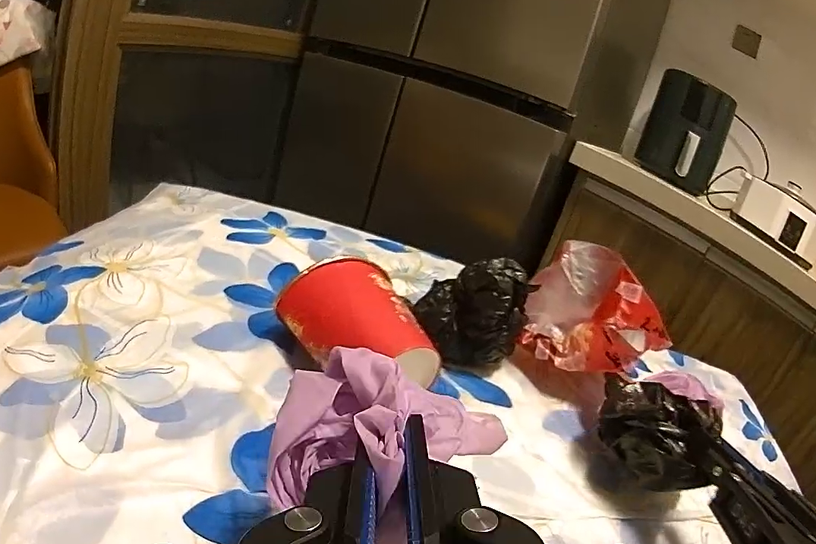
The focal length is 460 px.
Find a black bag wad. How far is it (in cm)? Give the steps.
Pixel: (474, 309)
Endpoints: (459, 272), (508, 356)
Size in the image = √((508 − 459)² + (356 − 272)²) = 97 px
True size ≈ 6.7 cm
Distance = focal length × true size ÷ size in the image = 460 × 6.7 ÷ 97 = 31.8 cm
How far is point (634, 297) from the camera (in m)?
0.291
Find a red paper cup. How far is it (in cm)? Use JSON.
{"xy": [356, 317], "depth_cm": 24.9}
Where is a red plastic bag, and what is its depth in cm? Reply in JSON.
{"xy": [599, 321], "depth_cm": 30.3}
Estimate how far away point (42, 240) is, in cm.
63.6
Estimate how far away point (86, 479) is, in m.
0.159
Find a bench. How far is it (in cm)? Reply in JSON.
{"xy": [18, 381], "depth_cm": 18.1}
